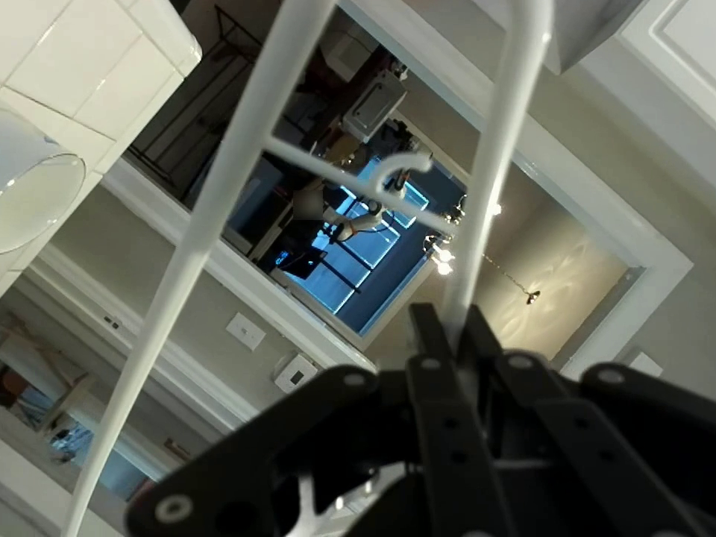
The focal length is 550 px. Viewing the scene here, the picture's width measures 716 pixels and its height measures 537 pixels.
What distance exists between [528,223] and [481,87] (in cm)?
261.4

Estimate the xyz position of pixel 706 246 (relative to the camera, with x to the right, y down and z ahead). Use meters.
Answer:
(1.161, -0.073, 1.848)

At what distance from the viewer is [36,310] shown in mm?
1617

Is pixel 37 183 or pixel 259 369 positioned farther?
pixel 259 369

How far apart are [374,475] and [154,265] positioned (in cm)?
167.5

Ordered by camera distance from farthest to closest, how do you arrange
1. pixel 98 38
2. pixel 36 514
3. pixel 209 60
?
pixel 209 60, pixel 36 514, pixel 98 38

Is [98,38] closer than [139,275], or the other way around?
[98,38]

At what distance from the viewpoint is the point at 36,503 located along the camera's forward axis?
74.5 centimetres

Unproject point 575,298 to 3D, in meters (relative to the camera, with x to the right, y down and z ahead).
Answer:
(1.364, 0.191, 3.463)

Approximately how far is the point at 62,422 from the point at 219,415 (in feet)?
4.603

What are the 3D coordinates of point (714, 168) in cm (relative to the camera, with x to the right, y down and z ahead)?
(105.0, -29.6, 163.8)

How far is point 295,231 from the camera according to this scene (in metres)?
3.898

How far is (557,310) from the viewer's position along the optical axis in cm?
354.0

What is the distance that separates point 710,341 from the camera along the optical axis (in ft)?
6.110

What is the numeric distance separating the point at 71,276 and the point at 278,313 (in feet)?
2.047

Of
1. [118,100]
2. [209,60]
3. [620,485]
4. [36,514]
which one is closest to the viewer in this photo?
[620,485]

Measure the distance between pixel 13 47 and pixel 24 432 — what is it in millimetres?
2131

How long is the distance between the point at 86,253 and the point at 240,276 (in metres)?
0.468

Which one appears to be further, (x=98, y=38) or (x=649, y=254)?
(x=649, y=254)

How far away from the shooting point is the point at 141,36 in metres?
0.528

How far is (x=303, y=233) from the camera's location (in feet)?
12.800

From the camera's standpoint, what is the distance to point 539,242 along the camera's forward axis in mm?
4149

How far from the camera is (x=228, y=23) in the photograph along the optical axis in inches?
116.82
